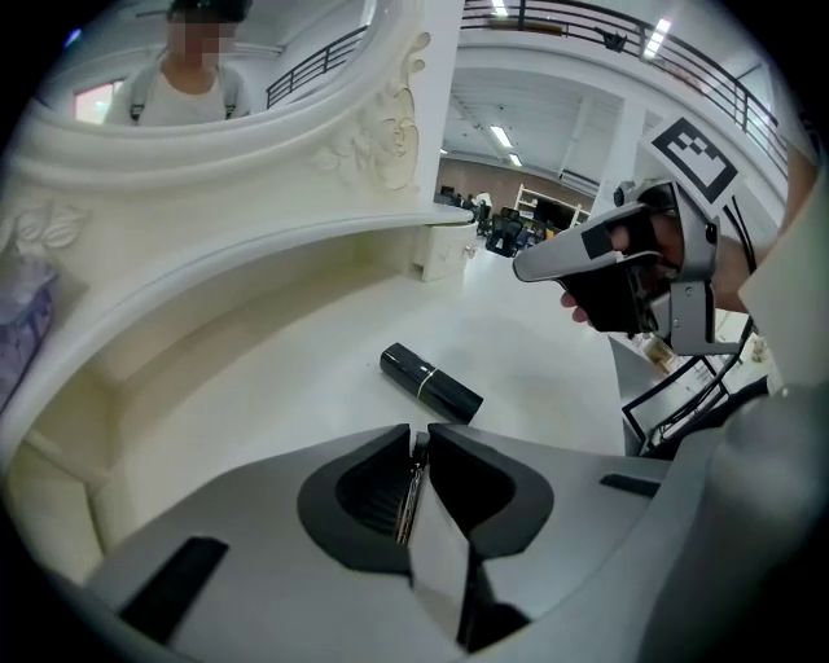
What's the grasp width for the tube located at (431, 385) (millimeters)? 24 mm.
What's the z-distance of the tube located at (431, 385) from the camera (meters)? 0.122 m.
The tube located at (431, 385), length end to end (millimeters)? 73 mm.
